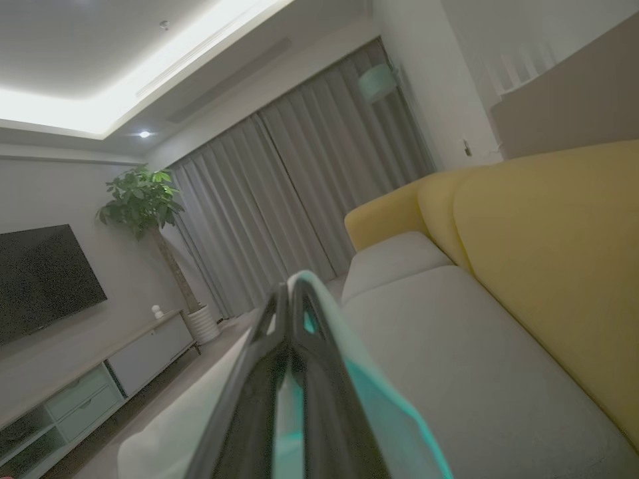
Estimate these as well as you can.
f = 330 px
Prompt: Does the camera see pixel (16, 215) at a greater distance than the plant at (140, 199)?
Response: No

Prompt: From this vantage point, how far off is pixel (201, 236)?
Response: Approx. 400.0 centimeters

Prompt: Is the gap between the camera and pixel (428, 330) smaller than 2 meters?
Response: Yes

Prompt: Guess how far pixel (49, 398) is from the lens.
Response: Approx. 169.5 centimeters

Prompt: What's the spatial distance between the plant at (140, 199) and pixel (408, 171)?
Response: Approx. 277.7 centimeters

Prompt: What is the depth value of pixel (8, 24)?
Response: Approx. 189.1 centimeters

